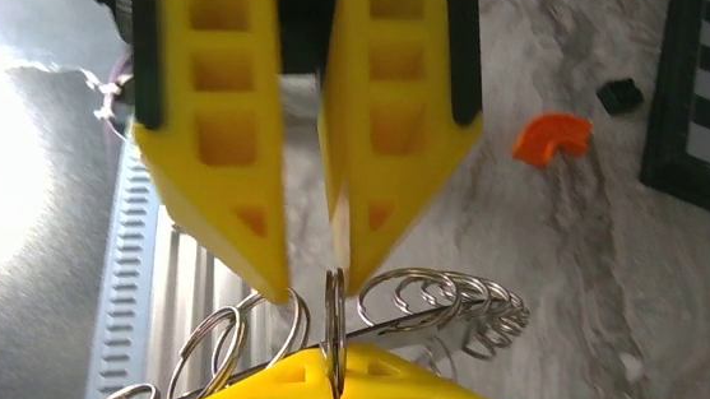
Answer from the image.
> I'd like to know the width of the small black block at (x=618, y=96). Tell me briefly.
Around 3.6 centimetres, I'd say.
> Camera distance of the small black block at (x=618, y=96)? Answer in a sentence.
The depth is 51.7 centimetres.
